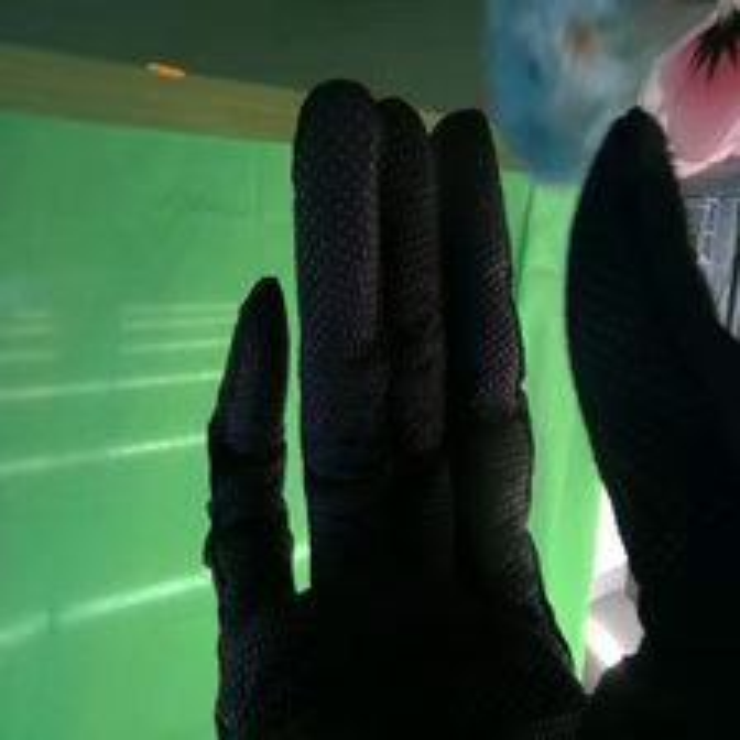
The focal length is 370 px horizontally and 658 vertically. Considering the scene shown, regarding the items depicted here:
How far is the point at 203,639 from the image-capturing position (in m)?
0.48

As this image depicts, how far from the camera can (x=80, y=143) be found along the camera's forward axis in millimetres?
371

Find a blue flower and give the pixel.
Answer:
(563, 74)

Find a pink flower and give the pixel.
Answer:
[705,90]

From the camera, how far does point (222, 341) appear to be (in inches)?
17.81

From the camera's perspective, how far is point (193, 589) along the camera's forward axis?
0.47 metres
